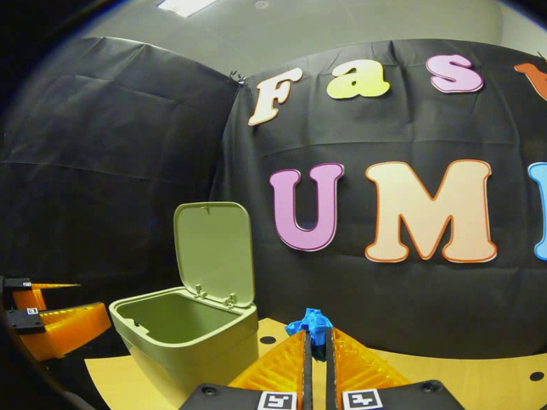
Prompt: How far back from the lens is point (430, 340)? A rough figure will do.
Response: about 41cm

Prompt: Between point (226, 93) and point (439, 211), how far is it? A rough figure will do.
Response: about 124cm

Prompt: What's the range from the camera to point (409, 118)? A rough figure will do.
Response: about 59cm

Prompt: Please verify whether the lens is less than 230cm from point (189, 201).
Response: yep

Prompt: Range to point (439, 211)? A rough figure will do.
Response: about 48cm

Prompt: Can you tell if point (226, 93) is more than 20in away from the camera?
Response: yep

